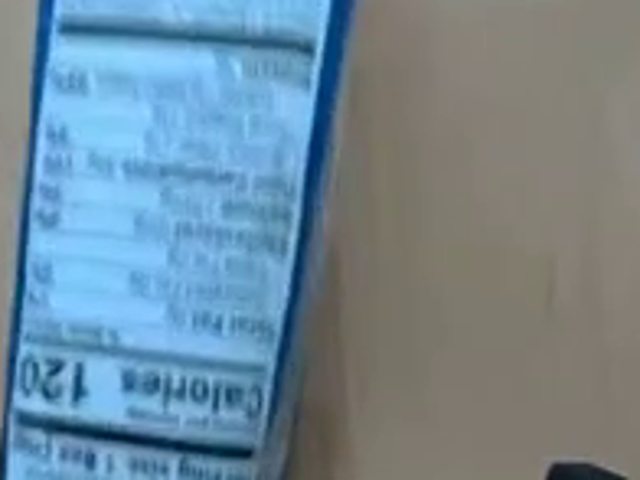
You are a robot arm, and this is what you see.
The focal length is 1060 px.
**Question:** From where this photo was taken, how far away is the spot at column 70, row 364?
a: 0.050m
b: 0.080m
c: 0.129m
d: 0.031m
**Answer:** c: 0.129m

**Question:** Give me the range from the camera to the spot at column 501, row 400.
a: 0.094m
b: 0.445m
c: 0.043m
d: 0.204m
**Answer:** d: 0.204m

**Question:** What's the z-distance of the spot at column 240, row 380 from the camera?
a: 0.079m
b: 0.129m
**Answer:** b: 0.129m

